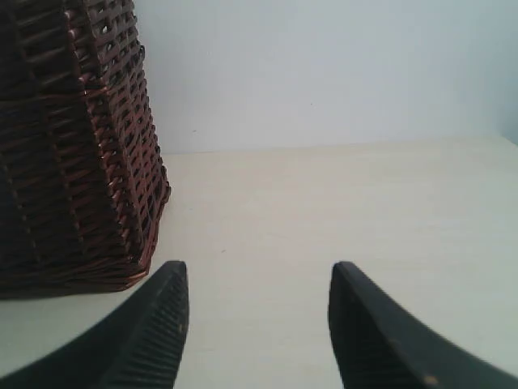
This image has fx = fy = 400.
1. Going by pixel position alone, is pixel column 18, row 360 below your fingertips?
Yes
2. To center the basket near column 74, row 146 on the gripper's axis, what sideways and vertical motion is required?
16 cm to the left; 2 cm down
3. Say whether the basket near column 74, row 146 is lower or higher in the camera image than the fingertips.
Higher
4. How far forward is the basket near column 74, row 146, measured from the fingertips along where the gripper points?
About 23 cm
